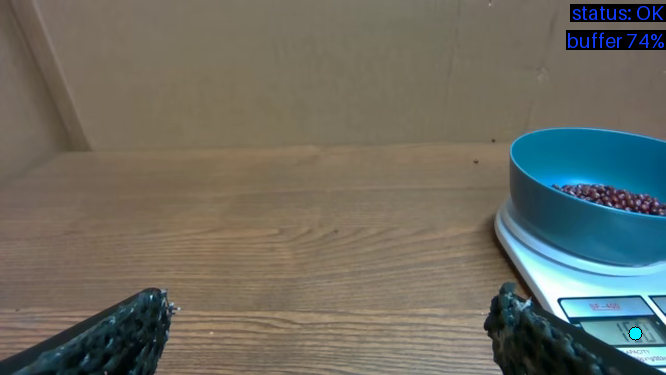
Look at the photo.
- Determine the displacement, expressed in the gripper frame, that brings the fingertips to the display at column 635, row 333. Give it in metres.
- Right: 0.222 m, down: 0.131 m, forward: 0.104 m
